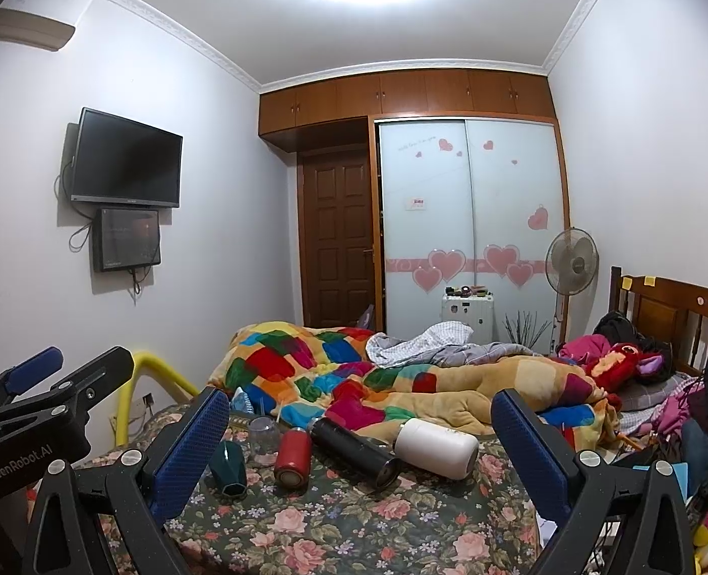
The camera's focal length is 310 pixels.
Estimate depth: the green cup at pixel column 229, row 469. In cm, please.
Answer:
42.8 cm
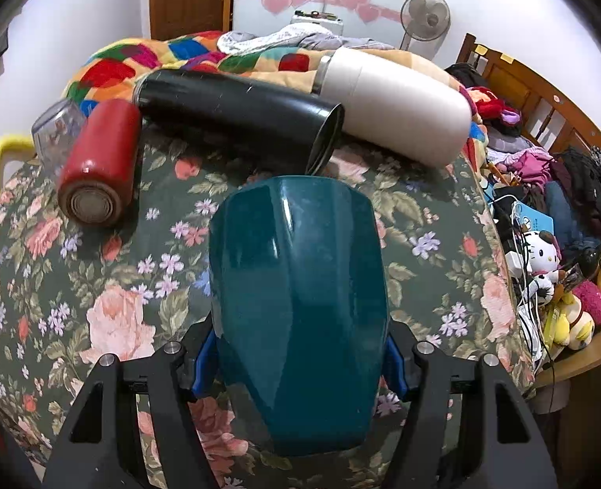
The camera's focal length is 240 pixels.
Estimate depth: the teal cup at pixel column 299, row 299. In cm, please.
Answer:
6.5 cm
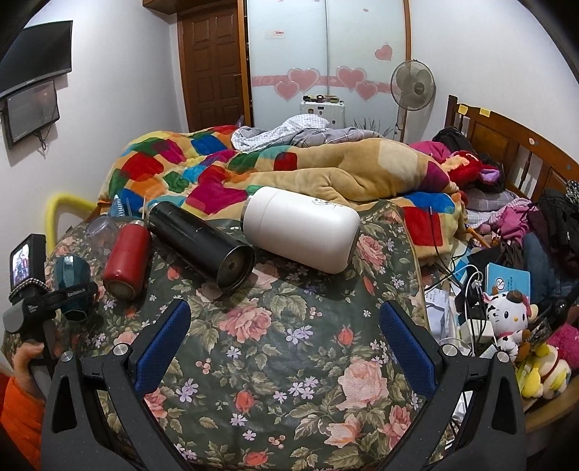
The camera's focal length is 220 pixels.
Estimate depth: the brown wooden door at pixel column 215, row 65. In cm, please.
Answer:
193.5 cm
